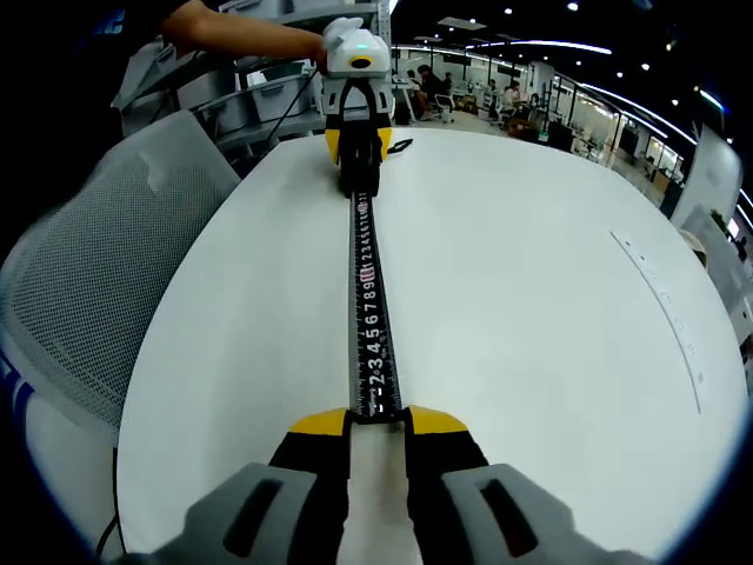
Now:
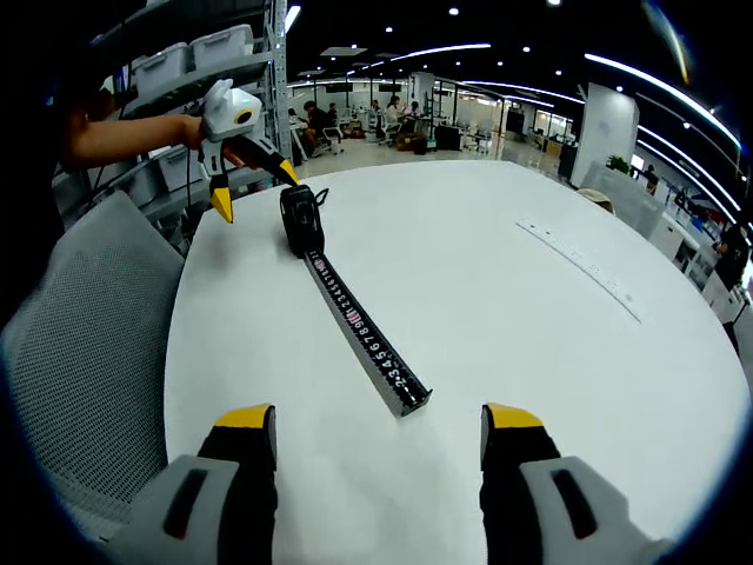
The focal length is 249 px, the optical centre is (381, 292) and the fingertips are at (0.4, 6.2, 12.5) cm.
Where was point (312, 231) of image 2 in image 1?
[365, 167]
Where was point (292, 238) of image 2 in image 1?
[344, 173]
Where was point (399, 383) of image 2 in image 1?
[374, 379]
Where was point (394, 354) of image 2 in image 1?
[388, 338]
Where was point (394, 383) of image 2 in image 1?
[369, 377]
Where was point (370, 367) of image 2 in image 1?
[353, 344]
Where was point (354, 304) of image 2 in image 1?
[375, 259]
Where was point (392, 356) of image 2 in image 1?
[385, 339]
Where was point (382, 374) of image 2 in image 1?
[360, 360]
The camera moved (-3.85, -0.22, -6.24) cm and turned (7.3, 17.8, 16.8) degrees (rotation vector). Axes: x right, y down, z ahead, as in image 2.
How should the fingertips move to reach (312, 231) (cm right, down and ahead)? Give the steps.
Same point in image 1: (365, 167)
Lens distortion: small
Without the rotation = (365, 167) rotated by (-7.3, -17.8, -16.8) degrees = (254, 217)
Disparity in x = 254 − 312 = -58 px
Pixels from centre = 254 − 381 = -127 px
Depth = (focal length × move right − pixels from centre × move ahead) ÷ disparity = (249 × (-3.85) − (-127) × (-6.24)) ÷ (-58) = (-958.65 − 792.48) ÷ (-58) = -1751.13 ÷ (-58) = 30.2 cm
Right of the camera ≈ -8.7 cm
Down from the camera ≈ -7.7 cm
Offset = (right, down, depth) − fingertips = (-8.7, -7.7, 30.2) − (0.4, 6.2, 12.5) = (-9.1, -13.9, 17.7) cm
Would the fingertips close on that exact spot? no
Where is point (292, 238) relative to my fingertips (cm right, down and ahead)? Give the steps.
Same point in image 1: (344, 173)
Lens distortion: small
Without the rotation = (344, 173) rotated by (-7.3, -17.8, -16.8) degrees = (231, 226)
Disparity in x = 231 − 292 = -61 px
Pixels from centre = 231 − 381 = -150 px
Depth = (focal length × move right − pixels from centre × move ahead) ÷ disparity = (249 × (-3.85) − (-150) × (-6.24)) ÷ (-61) = (-958.65 − 936) ÷ (-61) = -1894.65 ÷ (-61) = 31.1 cm
Right of the camera ≈ -11.8 cm
Down from the camera ≈ -7.1 cm
Offset = (right, down, depth) − fingertips = (-11.8, -7.1, 31.1) − (0.4, 6.2, 12.5) = (-12.2, -13.3, 18.6) cm
Would the fingertips close on that exact spot? no
